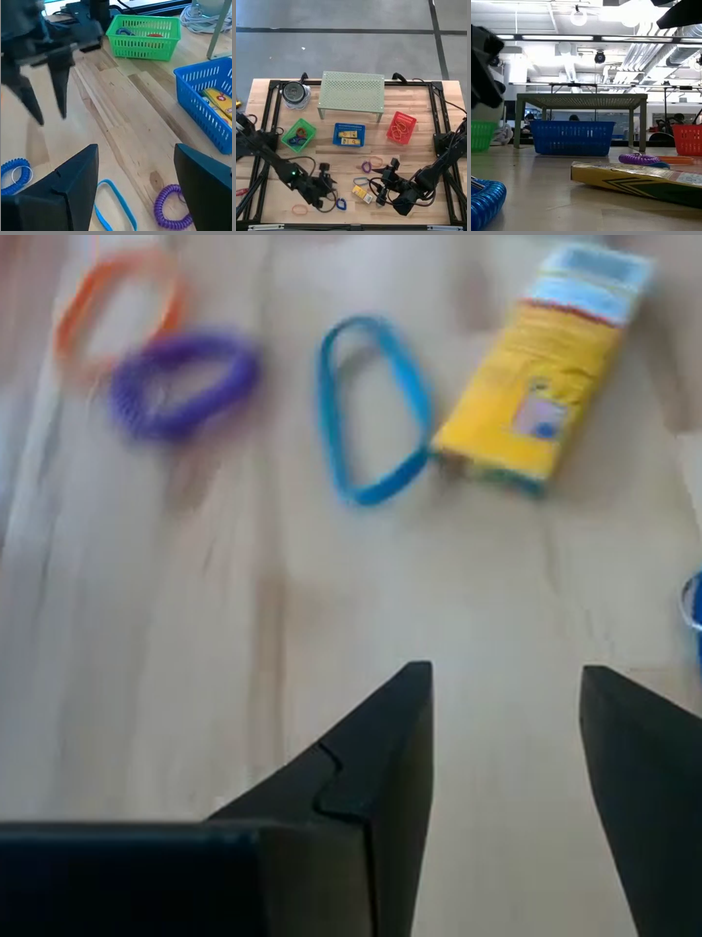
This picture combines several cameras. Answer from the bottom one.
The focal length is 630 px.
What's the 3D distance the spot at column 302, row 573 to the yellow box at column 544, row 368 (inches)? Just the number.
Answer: 3.8
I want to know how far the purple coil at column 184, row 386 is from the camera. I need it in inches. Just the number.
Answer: 9.4
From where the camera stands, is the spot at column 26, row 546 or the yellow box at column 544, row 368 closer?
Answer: yellow box at column 544, row 368
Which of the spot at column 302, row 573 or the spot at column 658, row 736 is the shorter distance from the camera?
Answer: spot at column 658, row 736
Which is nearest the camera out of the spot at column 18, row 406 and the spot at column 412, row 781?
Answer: spot at column 412, row 781
